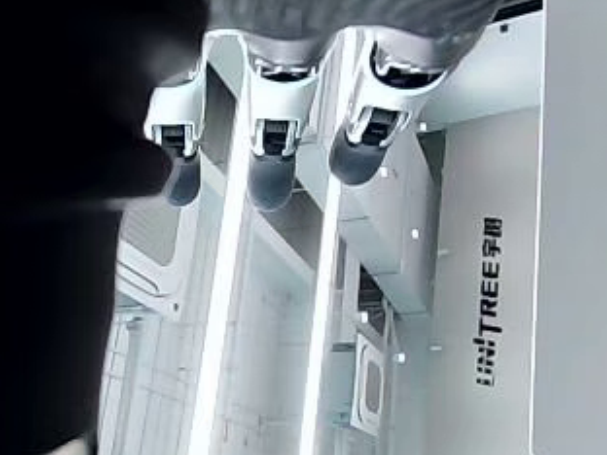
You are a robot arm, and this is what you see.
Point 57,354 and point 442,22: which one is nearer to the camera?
Point 57,354.

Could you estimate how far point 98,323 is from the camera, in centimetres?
6.4 cm.

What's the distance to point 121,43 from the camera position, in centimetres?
6.4 cm.

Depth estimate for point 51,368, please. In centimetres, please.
5.8 cm.

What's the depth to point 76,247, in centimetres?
5.9 cm.

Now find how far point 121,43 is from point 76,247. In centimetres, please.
2.2 cm.

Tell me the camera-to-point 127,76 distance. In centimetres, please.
6.6 cm.

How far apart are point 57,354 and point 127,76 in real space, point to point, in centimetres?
3.1 cm.

